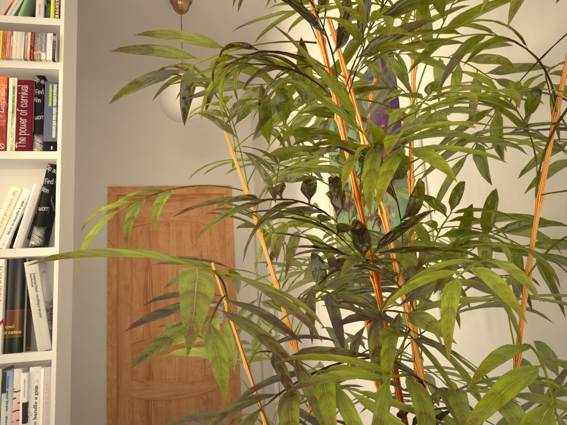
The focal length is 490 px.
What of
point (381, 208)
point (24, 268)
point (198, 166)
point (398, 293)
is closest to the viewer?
point (398, 293)

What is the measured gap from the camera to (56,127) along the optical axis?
186 cm

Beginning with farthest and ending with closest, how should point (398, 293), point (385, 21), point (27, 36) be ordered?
1. point (27, 36)
2. point (398, 293)
3. point (385, 21)

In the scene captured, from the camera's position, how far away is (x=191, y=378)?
3.58 metres

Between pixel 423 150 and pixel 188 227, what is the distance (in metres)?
3.44

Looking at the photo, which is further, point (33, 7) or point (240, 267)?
point (240, 267)

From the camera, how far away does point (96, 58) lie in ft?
11.6

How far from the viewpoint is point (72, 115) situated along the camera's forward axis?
80.1 inches

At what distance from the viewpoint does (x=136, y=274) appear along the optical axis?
364cm

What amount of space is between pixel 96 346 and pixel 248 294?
3.73 ft

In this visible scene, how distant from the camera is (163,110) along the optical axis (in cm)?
275

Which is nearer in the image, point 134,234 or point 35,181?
point 35,181

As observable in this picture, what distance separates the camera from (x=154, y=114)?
389 cm

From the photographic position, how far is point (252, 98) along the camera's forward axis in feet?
2.28

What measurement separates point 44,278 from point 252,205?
148 centimetres

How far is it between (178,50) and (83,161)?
328 cm

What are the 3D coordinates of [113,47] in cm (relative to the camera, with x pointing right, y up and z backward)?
(-117, 112, -340)

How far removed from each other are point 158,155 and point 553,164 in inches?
136

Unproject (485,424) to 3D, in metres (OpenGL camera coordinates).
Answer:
(0.43, -0.46, -1.04)

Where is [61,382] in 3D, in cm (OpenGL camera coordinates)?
(-79, -61, -174)

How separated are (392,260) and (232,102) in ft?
11.9

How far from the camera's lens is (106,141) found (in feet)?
12.3

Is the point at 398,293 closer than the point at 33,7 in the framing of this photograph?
Yes
